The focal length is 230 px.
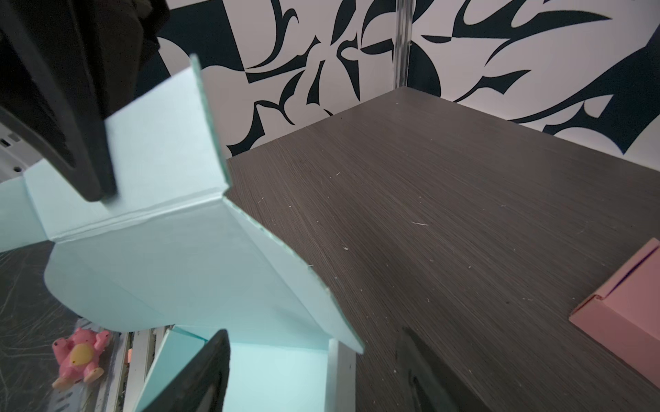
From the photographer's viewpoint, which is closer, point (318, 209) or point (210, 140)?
point (210, 140)

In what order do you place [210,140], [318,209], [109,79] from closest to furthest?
[210,140] → [109,79] → [318,209]

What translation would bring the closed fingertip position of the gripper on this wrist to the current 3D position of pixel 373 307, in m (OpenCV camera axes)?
(0.066, 0.060, 0.180)

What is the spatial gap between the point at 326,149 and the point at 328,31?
1.067ft

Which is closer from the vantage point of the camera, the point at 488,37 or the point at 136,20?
the point at 136,20

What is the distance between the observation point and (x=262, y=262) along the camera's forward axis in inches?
3.92

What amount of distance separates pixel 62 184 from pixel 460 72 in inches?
29.41

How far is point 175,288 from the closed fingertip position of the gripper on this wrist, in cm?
9.9

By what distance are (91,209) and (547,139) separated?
25.05 inches

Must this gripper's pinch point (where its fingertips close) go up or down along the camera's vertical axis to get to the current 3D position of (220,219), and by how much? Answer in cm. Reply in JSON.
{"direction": "up", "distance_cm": 4.6}

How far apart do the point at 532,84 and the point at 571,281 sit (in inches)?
15.67

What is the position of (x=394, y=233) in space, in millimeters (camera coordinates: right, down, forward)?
(115, 36, 344)

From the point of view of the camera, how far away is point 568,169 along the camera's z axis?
0.37 meters

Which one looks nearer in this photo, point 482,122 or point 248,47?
point 482,122

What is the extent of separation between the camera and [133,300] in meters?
0.16

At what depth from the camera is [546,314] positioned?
236 millimetres

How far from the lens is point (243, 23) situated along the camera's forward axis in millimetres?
548

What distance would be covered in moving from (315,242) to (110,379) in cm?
29.3

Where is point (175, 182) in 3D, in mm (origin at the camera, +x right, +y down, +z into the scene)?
(-53, -9, 86)

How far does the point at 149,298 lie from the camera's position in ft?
0.52

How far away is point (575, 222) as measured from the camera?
302 millimetres

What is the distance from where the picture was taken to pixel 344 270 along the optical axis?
0.32 m

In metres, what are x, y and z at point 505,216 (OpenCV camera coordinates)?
(0.267, 0.011, 0.328)

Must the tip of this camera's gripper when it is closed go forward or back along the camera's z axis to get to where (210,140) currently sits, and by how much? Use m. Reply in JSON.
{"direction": "back", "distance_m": 0.019}

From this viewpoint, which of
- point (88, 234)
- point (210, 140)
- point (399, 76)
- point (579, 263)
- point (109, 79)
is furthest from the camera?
point (399, 76)

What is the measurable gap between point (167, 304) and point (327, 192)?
0.32m

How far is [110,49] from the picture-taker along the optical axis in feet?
0.33
